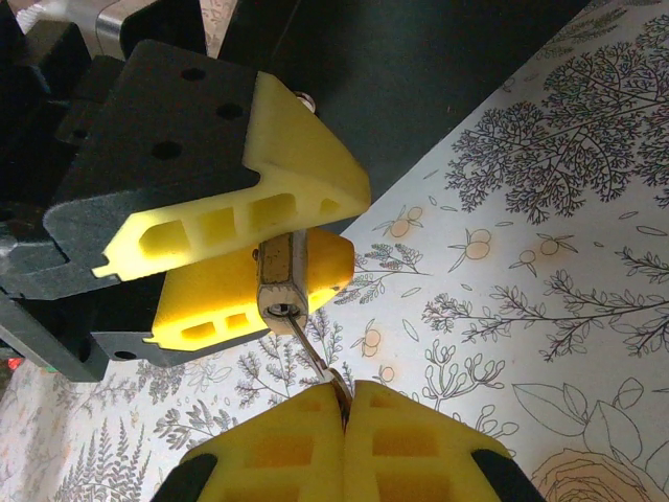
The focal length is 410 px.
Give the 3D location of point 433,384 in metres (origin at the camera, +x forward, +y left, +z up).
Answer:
(0.173, -0.041, -0.057)

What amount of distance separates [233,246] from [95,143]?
0.113 feet

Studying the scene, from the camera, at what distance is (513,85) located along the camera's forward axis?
0.208m

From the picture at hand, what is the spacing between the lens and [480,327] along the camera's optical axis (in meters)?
0.169

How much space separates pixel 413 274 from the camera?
0.202 meters

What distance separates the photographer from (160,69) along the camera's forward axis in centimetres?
9.6

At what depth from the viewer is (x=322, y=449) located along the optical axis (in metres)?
0.066

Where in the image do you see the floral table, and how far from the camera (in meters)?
(544, 261), 0.163 meters

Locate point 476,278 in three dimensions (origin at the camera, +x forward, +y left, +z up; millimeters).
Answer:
(180, -61, -12)

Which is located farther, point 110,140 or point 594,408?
point 594,408

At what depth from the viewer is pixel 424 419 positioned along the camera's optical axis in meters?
0.073

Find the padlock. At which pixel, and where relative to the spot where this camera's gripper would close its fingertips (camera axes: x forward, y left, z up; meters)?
(282, 274), offset (0.003, 0.014, 0.030)

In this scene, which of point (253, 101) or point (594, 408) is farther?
point (594, 408)

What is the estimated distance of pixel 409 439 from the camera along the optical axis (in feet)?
0.237

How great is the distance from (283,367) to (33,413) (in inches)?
17.12

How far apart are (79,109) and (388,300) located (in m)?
0.153

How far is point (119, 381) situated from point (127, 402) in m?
0.033

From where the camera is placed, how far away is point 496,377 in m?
0.157

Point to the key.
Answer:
[312, 350]

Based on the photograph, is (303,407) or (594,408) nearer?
(303,407)
